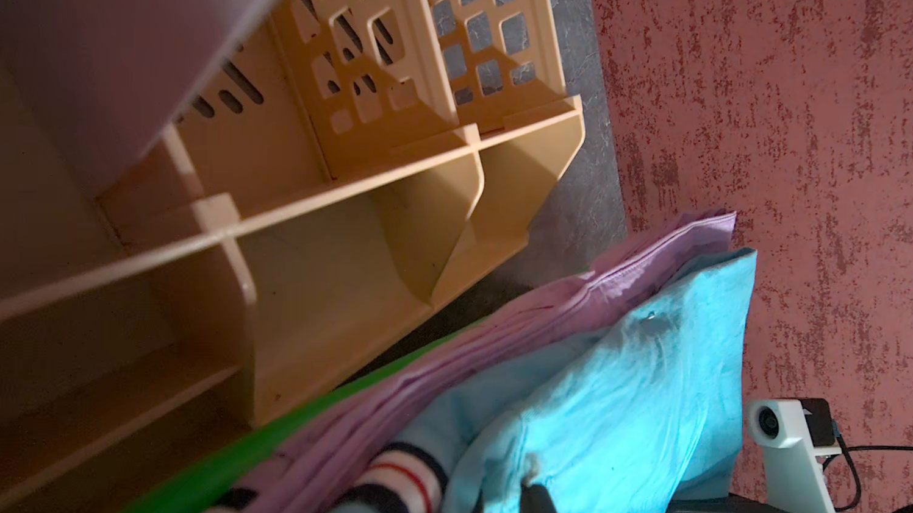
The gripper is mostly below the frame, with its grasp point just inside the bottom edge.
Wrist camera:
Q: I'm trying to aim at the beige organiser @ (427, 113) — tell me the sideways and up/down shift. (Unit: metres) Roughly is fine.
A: Left: 0.03 m / up: 0.07 m.
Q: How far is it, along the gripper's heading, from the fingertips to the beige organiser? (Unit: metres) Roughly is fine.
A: 0.10 m.
